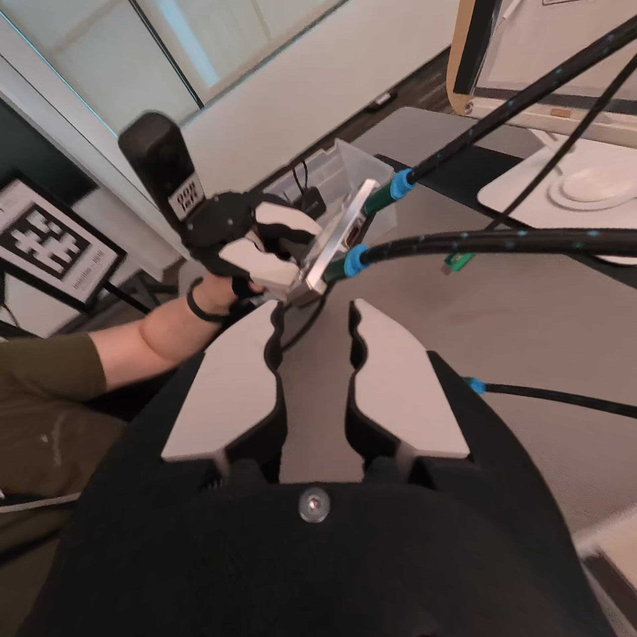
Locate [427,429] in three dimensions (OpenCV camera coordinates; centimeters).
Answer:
(2.8, 2.8, 6.8)

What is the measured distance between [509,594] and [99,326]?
10.425ft

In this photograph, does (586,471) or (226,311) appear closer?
(586,471)

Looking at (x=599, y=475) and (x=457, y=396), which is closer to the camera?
(x=457, y=396)

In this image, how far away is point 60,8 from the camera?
1.730 meters

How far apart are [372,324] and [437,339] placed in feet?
0.824

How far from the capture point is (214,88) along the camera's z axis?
2223 mm

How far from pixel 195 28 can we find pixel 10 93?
1.307 m

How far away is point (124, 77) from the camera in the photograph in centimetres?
201.1

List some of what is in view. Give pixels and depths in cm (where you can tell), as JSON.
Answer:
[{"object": "switch", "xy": [341, 241], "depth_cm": 16.7}, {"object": "clear plastic bin", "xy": [358, 162]}]

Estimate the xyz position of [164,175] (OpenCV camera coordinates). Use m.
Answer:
(-0.123, -0.114, 0.214)

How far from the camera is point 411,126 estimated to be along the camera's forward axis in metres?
0.630

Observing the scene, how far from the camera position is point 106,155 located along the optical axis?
7.166ft

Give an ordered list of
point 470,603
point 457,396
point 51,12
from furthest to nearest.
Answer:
1. point 51,12
2. point 457,396
3. point 470,603

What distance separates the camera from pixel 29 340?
1.218ft

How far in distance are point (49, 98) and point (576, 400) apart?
10.366 feet

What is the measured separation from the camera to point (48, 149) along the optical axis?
102.5cm

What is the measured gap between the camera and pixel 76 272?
0.763 metres
